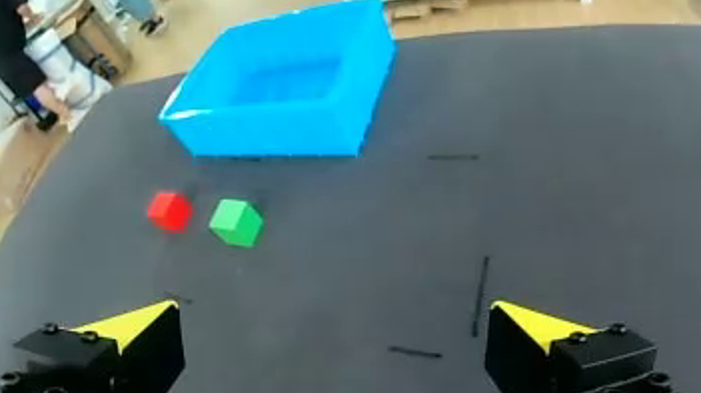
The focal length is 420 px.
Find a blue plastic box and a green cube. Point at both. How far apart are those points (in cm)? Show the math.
Blue plastic box: pixel (284, 86), depth ≈ 50.8 cm
Green cube: pixel (236, 222), depth ≈ 35.0 cm
Offset across the image ≈ 14.5 cm
Depth offset = 50.8 - 35.0 = 15.8 cm
Distance = √(offset across the image² + depth offset²) = √(14.5² + 15.8²) = 21.4 cm
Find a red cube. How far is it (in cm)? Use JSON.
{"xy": [168, 212], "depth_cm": 40.3}
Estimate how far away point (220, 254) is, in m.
0.372
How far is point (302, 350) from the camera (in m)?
0.281
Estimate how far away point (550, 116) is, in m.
0.333
